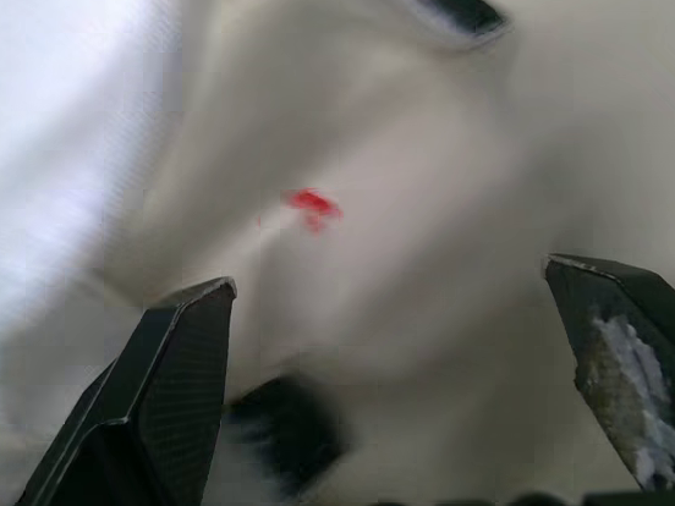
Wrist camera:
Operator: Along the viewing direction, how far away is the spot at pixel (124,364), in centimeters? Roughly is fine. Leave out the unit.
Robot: 7
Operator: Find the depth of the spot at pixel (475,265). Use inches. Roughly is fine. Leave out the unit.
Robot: 4
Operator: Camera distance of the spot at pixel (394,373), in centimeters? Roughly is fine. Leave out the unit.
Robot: 10
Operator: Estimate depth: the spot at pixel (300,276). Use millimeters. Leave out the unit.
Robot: 112
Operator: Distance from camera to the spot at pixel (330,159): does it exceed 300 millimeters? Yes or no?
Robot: no
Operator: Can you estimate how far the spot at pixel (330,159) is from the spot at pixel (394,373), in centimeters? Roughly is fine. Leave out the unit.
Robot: 5
